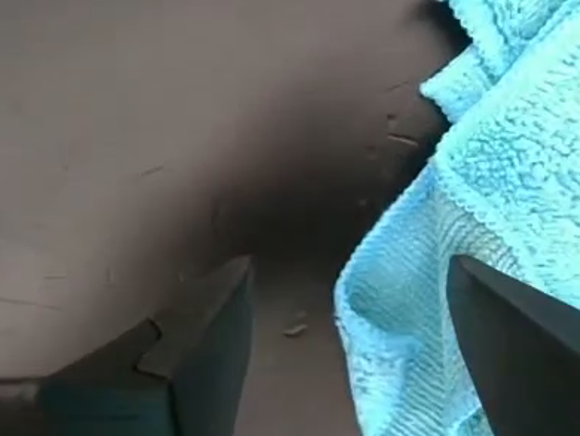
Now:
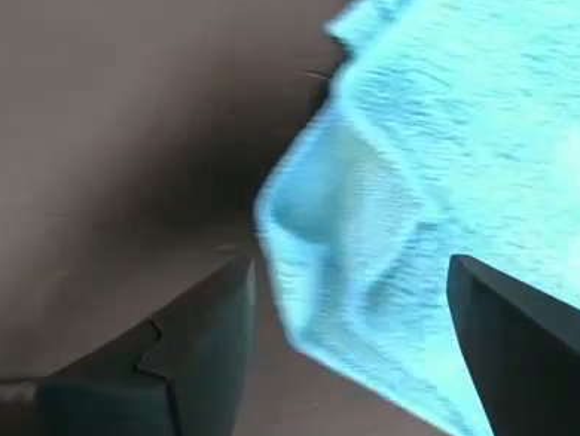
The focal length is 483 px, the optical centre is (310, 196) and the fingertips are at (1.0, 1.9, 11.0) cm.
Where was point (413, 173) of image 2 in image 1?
[521, 257]
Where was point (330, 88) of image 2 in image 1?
[426, 155]
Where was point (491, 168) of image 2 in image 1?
out of view
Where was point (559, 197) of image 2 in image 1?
out of view
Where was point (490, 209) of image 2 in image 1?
out of view
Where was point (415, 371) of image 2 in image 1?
out of view
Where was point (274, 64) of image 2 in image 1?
[357, 128]
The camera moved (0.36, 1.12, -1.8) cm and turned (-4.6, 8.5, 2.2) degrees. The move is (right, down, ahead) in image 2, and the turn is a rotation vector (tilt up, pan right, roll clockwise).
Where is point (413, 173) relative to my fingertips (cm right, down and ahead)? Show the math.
Match in image 1: (521, 257)
Lens distortion: small
Corrected for the turn = (521, 257) rotated by (4.6, -8.5, -2.2) degrees = (441, 209)
Disparity in y = 209 - 173 = 36 px
Pixels from centre = 209 - 196 = 13 px
Depth = (focal length × move down - pixels from centre × move ahead) / disparity = (483 × 1.12 - 13 × (-1.8)) / 36 = (540.96 - (-23.4)) / 36 = 564.36 / 36 = 15.7 cm
Right of the camera = (x - centre x) × depth / focal length = (413 - 310) × 15.7 / 483 = 3.3 cm
Down from the camera = (y - centre y) × depth / focal length = (173 - 196) × 15.7 / 483 = -0.7 cm
Offset = (right, down, depth) - fingertips = (3.3, -0.7, 15.7) - (1.0, 1.9, 11.0) = (2.3, -2.6, 4.7) cm
Between the fingers? no
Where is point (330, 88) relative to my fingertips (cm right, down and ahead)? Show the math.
Match in image 1: (426, 155)
Lens distortion: small
Corrected for the turn = (426, 155) rotated by (4.6, -8.5, -2.2) degrees = (351, 114)
Disparity in y = 114 - 88 = 26 px
Pixels from centre = 114 - 196 = -82 px
Depth = (focal length × move down - pixels from centre × move ahead) / disparity = (483 × 1.12 - (-82) × (-1.8)) / 26 = (540.96 - 147.6) / 26 = 393.36 / 26 = 15.1 cm
Right of the camera = (x - centre x) × depth / focal length = (330 - 310) × 15.1 / 483 = 0.6 cm
Down from the camera = (y - centre y) × depth / focal length = (88 - 196) × 15.1 / 483 = -3.4 cm
Offset = (right, down, depth) - fingertips = (0.6, -3.4, 15.1) - (1.0, 1.9, 11.0) = (-0.4, -5.3, 4.1) cm
Between the fingers? no
